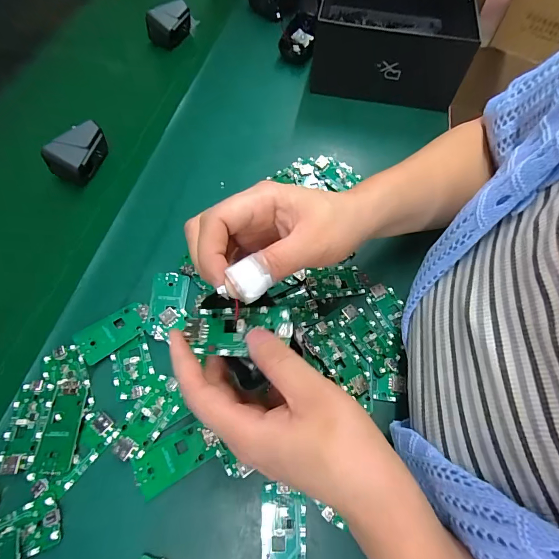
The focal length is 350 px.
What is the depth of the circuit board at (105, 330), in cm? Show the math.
Endpoints: (78, 349), (147, 306)
Physical size ≈ 7.1 cm
Size in the image = sqrt((147 - 78)^2 + (349 - 306)^2) = 81 px
Depth = focal length * physical size / size in the image = 350 * 7.1 / 81 = 30.7 cm
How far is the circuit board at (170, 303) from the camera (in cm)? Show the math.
Endpoints: (174, 272), (163, 341)
Physical size ≈ 6.3 cm
Size in the image = sqrt((174 - 163)^2 + (341 - 272)^2) = 70 px
Depth = focal length * physical size / size in the image = 350 * 6.3 / 70 = 31.5 cm
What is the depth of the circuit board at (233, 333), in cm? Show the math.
Endpoints: (183, 334), (293, 330)
Physical size ≈ 6.6 cm
Size in the image = sqrt((293 - 183)^2 + (334 - 330)^2) = 110 px
Depth = focal length * physical size / size in the image = 350 * 6.6 / 110 = 21.0 cm
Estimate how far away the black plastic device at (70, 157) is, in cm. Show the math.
Endpoints: (51, 172), (105, 137)
Physical size ≈ 7.2 cm
Size in the image = sqrt((105 - 51)^2 + (172 - 137)^2) = 64 px
Depth = focal length * physical size / size in the image = 350 * 7.2 / 64 = 39.4 cm
